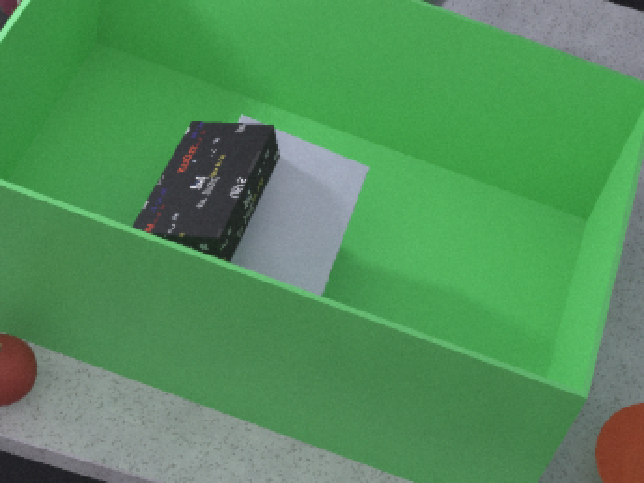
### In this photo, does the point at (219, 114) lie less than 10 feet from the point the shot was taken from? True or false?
True.

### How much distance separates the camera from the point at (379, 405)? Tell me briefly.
Estimated at 4.3 feet.

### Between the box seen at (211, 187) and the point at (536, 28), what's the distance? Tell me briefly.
~2.1 feet

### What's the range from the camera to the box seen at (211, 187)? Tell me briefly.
Maybe 4.3 feet.

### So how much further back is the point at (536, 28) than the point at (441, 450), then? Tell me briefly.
by 1.6 feet

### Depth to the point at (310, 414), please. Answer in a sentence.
It's roughly 4.4 feet from the lens.

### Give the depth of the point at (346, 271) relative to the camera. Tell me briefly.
Looks like 5.0 feet.

